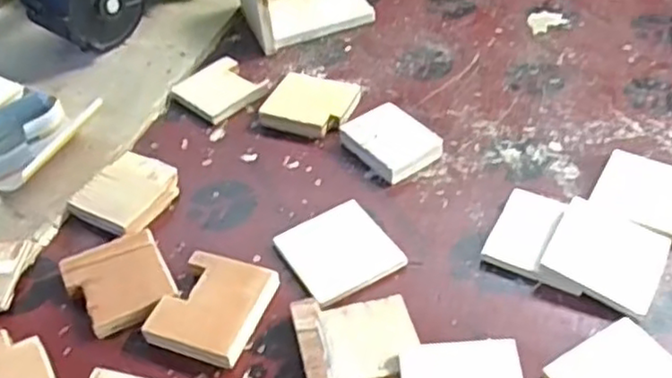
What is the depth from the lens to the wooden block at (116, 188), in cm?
71.5
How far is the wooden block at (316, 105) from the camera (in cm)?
80.4
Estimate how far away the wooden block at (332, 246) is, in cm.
64.5
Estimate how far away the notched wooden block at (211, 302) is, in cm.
59.9
